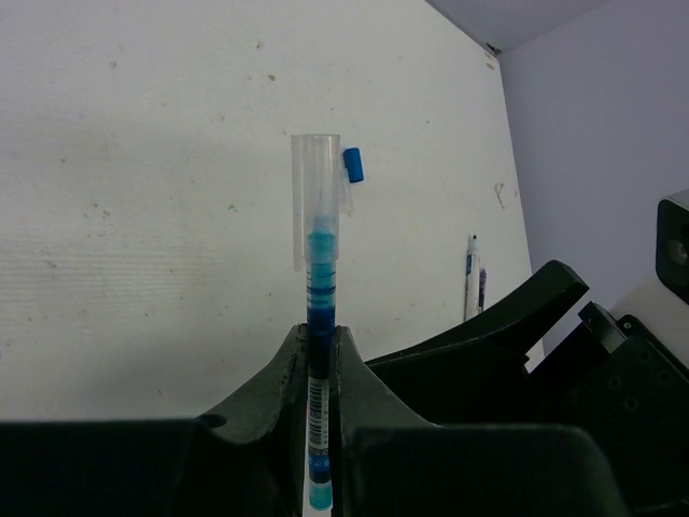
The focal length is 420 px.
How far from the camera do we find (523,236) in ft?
2.37

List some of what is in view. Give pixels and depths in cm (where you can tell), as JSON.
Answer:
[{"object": "clear cap", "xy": [315, 205]}, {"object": "loose blue cap", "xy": [353, 165], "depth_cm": 39.7}]

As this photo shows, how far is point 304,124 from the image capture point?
1.217ft

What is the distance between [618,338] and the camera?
0.17 m

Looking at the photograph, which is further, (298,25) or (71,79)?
(298,25)

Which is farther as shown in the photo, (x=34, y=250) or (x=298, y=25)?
(x=298, y=25)

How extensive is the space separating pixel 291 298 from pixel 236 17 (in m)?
0.23

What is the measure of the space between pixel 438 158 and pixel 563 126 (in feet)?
1.13

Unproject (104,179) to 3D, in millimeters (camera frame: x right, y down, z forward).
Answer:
(-145, -48, 244)

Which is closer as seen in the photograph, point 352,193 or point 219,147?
point 219,147

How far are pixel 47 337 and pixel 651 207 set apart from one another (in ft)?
2.54

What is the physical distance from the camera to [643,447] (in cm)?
14.0

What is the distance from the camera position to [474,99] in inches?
25.78

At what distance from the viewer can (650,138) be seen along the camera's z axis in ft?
2.14

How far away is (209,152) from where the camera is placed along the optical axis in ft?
0.98

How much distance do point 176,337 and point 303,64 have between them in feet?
0.87

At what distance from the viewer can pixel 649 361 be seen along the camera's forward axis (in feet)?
0.50

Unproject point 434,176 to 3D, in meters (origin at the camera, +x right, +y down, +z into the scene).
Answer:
(0.104, -0.107, 0.526)
